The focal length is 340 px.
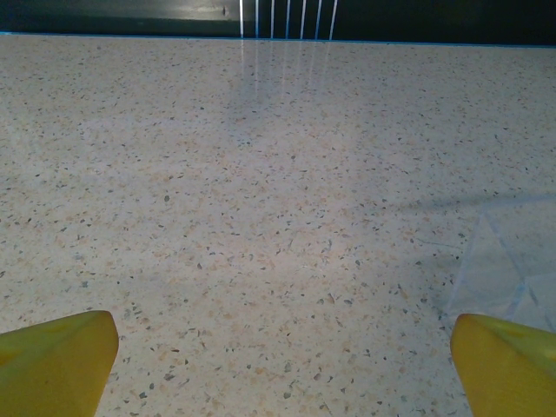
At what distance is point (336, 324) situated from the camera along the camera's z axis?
0.559 ft

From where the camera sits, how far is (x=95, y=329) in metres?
0.09

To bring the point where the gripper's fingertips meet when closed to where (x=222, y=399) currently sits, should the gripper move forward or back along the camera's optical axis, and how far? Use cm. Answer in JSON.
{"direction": "forward", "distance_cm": 5.2}

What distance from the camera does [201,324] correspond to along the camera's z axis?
16.7 cm

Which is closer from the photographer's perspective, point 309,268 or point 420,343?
point 420,343

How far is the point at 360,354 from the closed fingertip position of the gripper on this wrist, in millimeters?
86

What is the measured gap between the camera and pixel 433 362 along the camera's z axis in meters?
0.16

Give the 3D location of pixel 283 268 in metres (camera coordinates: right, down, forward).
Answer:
(0.003, 0.034, 0.190)

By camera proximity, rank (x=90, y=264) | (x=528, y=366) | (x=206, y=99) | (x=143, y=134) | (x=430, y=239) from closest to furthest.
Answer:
(x=528, y=366), (x=90, y=264), (x=430, y=239), (x=143, y=134), (x=206, y=99)

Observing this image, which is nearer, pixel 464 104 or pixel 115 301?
pixel 115 301

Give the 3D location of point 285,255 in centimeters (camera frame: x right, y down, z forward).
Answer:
(0.4, 2.8, 19.6)

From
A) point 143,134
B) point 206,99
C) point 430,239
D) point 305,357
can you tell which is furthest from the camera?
point 206,99

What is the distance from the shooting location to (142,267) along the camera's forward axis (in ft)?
0.61

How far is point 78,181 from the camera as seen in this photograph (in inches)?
8.98

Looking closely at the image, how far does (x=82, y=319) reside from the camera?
84 millimetres

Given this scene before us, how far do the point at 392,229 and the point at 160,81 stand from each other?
25.2cm

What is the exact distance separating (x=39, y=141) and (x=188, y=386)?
8.62 inches

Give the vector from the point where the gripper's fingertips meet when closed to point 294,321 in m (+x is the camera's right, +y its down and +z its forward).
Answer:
(0.007, 0.023, 0.078)

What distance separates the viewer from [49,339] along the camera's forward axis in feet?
0.24

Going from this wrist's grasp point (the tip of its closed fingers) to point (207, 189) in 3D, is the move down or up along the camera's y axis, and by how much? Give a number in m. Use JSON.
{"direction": "up", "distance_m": 0.047}

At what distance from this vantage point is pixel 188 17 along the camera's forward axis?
397 mm

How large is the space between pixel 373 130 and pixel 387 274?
0.14 m

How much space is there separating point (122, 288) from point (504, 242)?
0.22 m

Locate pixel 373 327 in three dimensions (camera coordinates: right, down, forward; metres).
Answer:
(0.048, 0.060, 0.170)

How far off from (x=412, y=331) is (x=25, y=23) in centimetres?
50.9

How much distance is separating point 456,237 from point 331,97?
17.1 centimetres

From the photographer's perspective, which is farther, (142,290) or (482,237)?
(482,237)
